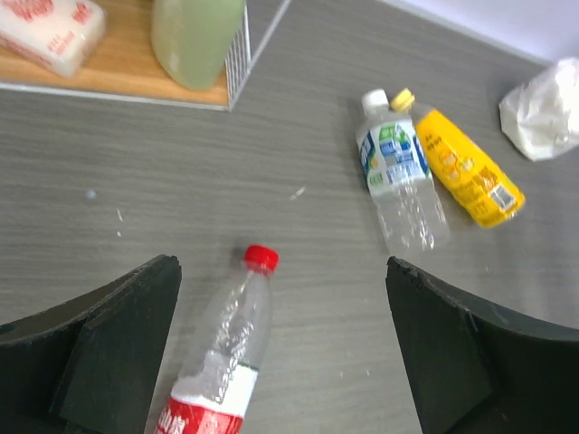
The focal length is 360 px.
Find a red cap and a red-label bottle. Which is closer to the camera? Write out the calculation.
Red cap: pixel (261, 257), depth ≈ 33.0 cm
Red-label bottle: pixel (222, 363), depth ≈ 28.1 cm
Depths: 28.1 < 33.0
Closer: red-label bottle
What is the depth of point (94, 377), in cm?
8.4
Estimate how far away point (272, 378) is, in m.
0.347
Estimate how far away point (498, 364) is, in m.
0.070
